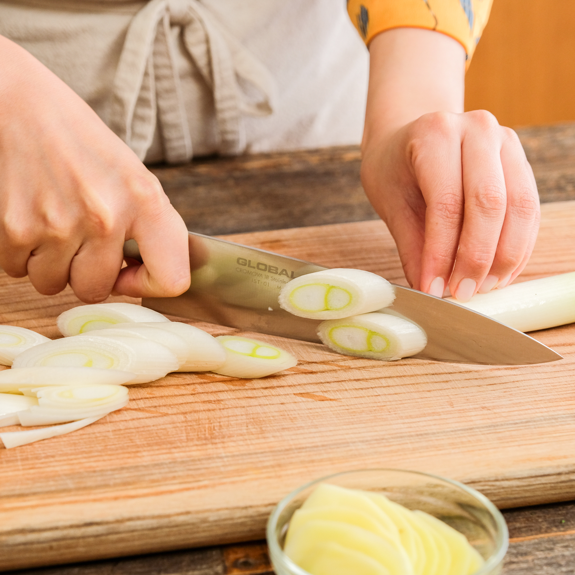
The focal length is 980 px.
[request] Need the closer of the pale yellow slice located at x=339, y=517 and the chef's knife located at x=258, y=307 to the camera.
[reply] the pale yellow slice
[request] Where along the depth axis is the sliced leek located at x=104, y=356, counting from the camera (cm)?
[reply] ~42.1 centimetres
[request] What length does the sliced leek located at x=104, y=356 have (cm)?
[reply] ~6.7 centimetres
